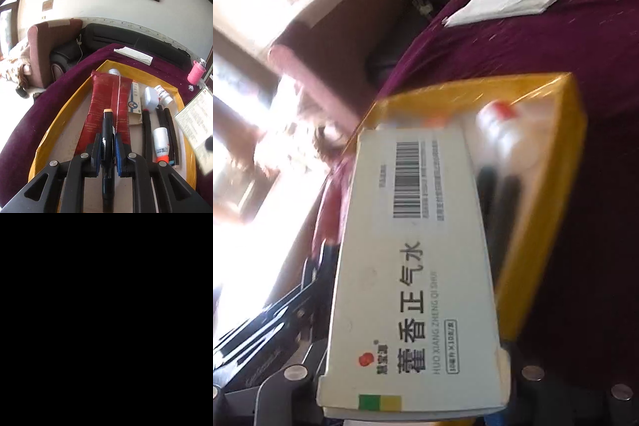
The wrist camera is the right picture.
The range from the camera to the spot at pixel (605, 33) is 9.8 inches.
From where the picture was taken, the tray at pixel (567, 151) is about 7.7 inches away.
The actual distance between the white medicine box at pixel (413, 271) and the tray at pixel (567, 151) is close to 6.2 inches.
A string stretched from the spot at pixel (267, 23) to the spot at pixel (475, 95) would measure 112.2 inches.
